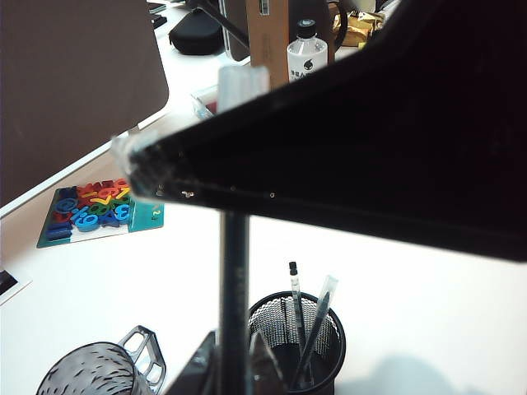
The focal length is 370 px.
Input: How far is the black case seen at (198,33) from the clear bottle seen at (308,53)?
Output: About 500 mm.
